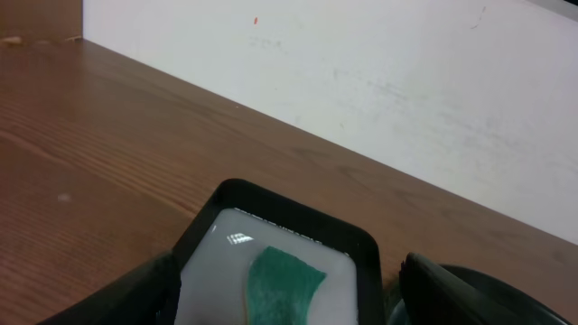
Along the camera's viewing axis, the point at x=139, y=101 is 482 millimeters out.
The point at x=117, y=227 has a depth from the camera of 276 millimeters.
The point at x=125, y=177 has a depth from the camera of 332 millimeters.
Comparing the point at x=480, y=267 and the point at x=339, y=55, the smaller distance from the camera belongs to the point at x=480, y=267.
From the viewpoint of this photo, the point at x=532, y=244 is 550 millimeters away.
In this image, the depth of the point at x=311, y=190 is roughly 439 millimeters.
